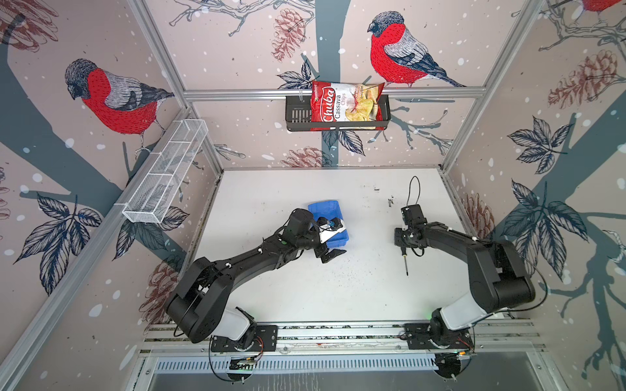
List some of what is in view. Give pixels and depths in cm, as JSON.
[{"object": "aluminium left diagonal frame", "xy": [117, 221], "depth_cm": 61.5}, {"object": "white wire mesh basket", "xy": [168, 166], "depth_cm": 81.2}]
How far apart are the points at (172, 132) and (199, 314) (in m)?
0.686
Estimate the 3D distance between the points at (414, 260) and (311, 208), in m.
0.458
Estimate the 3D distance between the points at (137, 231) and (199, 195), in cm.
40.9
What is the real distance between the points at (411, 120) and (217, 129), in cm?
88.3
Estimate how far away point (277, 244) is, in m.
0.637
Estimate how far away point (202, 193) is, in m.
1.151
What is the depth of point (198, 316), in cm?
42.1
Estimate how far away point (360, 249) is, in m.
0.946
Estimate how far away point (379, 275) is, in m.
0.895
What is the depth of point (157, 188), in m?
0.744
